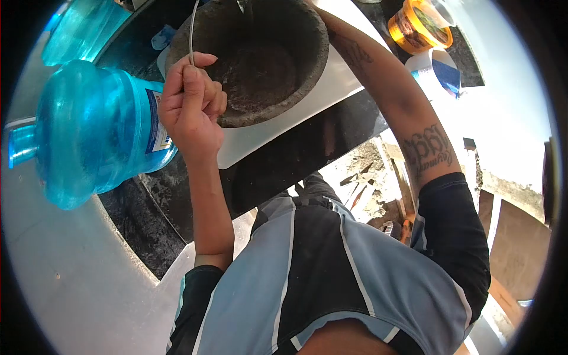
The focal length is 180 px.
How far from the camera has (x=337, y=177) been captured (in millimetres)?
1393

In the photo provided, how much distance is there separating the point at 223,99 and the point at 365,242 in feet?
0.924

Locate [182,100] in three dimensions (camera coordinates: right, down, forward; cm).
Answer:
(-9.6, -8.4, 15.2)

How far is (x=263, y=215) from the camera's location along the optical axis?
483 millimetres

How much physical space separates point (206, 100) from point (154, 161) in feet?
1.039

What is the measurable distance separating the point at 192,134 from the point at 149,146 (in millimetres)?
235

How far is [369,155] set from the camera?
1351 mm

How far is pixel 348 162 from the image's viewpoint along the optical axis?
4.486 ft

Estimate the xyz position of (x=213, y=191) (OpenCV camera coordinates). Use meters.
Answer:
(-0.096, 0.011, 0.260)

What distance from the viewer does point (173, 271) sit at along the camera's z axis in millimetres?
437

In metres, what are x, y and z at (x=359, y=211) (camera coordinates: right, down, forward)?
(0.693, 0.239, 1.436)

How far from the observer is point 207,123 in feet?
0.566

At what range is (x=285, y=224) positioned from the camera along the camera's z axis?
0.373 metres

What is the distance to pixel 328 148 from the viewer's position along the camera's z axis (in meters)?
0.704

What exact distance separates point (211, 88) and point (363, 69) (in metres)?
0.211

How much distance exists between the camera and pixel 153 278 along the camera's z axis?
34.8 cm
